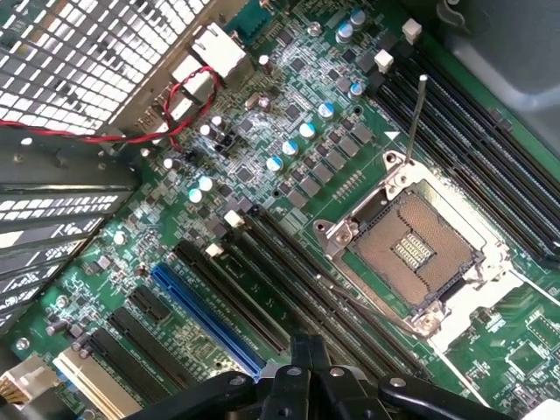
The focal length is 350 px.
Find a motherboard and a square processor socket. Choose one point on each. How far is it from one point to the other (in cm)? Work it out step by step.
Motherboard: pixel (292, 220), depth ≈ 20.6 cm
Square processor socket: pixel (409, 245), depth ≈ 20.1 cm
Difference across the image ≈ 6.9 cm
Depth difference = 20.6 - 20.1 = 0.5 cm
Straight-line distance = √(difference across the image² + depth difference²) = √(6.9² + 0.5²) = 6.9 cm
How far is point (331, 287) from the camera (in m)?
0.205
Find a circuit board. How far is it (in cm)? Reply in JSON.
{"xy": [502, 360], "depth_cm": 20.1}
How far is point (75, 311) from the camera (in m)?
0.222
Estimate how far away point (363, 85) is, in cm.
19.6
